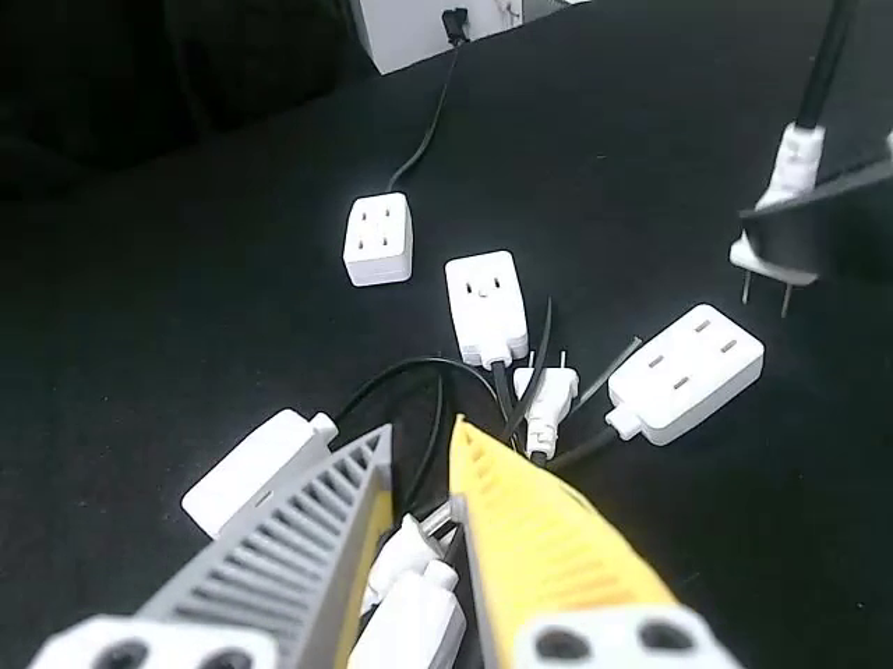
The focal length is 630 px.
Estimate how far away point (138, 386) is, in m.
0.289
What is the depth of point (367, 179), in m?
0.358
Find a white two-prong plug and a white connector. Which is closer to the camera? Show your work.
White two-prong plug: pixel (798, 159), depth ≈ 16.4 cm
White connector: pixel (482, 282), depth ≈ 26.4 cm
Depths: 16.4 < 26.4
Closer to the camera: white two-prong plug
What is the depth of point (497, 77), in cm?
40.2
